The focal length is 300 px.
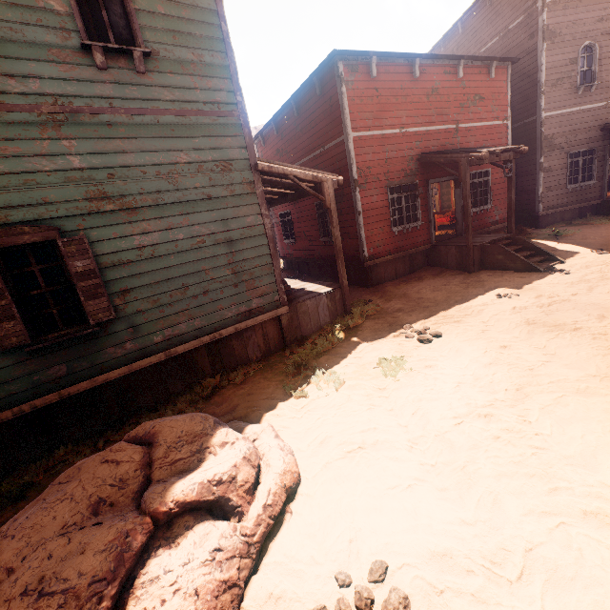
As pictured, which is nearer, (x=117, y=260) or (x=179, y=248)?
(x=117, y=260)

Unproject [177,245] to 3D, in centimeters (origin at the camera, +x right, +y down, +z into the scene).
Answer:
(-233, -109, 559)

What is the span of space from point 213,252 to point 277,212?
10.6m

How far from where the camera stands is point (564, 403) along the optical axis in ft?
12.9

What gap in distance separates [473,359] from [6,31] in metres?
8.32

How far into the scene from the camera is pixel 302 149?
39.3 feet

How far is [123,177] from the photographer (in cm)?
500

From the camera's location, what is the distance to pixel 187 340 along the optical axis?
19.3ft

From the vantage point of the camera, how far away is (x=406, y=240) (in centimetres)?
1116

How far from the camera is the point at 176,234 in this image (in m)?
5.56

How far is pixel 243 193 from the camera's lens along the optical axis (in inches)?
245

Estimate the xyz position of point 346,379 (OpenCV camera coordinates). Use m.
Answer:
(0.75, 1.34, 5.48)

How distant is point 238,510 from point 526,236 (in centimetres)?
1481

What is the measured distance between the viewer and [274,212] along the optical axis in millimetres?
16266

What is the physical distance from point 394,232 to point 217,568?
1036 centimetres

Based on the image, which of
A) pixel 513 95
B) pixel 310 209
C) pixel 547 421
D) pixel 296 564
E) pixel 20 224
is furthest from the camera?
pixel 513 95

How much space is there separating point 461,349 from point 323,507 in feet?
12.7

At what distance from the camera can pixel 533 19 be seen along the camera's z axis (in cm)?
1237

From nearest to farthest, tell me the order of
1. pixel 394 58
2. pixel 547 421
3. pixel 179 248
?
pixel 547 421 < pixel 179 248 < pixel 394 58

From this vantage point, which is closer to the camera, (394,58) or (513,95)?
(394,58)

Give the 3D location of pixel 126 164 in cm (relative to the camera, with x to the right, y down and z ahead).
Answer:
(-292, -230, 498)

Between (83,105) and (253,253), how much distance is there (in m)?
3.49
